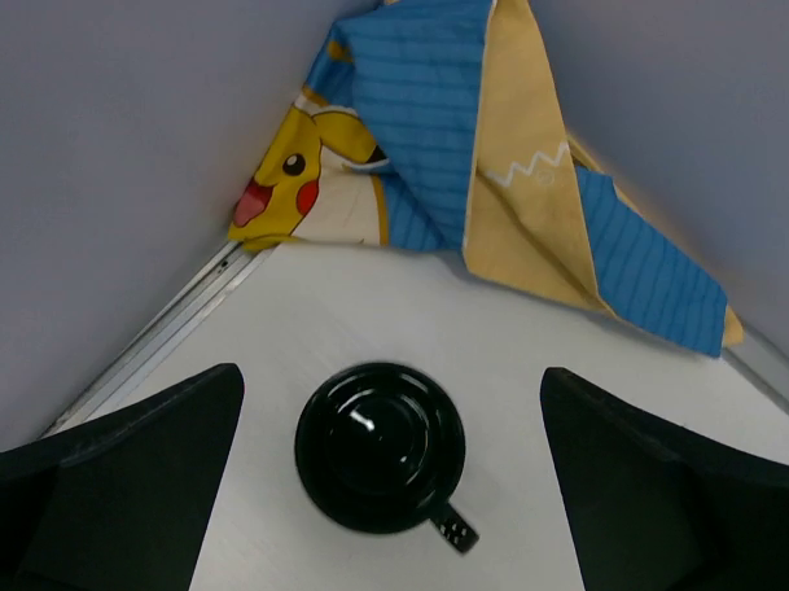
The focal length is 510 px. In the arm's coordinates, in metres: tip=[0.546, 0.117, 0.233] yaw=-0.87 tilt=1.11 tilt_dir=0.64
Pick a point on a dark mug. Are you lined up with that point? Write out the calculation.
Dark mug: at (378, 445)
Going straight down, the gripper lands at: (369, 402)
Gap right in the image ≈ 0.005 m
Gap up in the image ≈ -0.022 m
Image right, in the arm's axes = (cos(yaw), sin(yaw)) = (cos(-0.87), sin(-0.87)) = (0.645, -0.764)
Image up, in the arm's axes = (-sin(yaw), cos(yaw)) = (0.764, 0.645)
Move = gap right × image right + gap up × image up = 0.005 × (0.645, -0.764) + (-0.022) × (0.764, 0.645) = (-0.014, -0.018) m
New position = tip + move = (0.546, 0.117) + (-0.014, -0.018) = (0.532, 0.099) m
Distance to move = √((-0.014)² + (-0.018)²) = 0.023 m
Lined up (within 0.02 m)? 0.023 ≥ 0.02, so no
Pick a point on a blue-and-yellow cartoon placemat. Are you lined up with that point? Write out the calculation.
Blue-and-yellow cartoon placemat: at (428, 117)
Going straight down, the gripper lands at: (369, 402)
Gap right in the image ≈ 0.030 m
Gap up in the image ≈ 0.162 m
Image right, in the arm's axes = (cos(yaw), sin(yaw)) = (cos(-0.87), sin(-0.87)) = (0.645, -0.764)
Image up, in the arm's axes = (-sin(yaw), cos(yaw)) = (0.764, 0.645)
Move = gap right × image right + gap up × image up = 0.030 × (0.645, -0.764) + 0.162 × (0.764, 0.645) = (0.143, 0.082) m
New position = tip + move = (0.546, 0.117) + (0.143, 0.082) = (0.689, 0.199) m
Distance to move = √(0.143² + 0.082²) = 0.165 m
Lined up (within 0.02 m)? 0.165 ≥ 0.02, so no
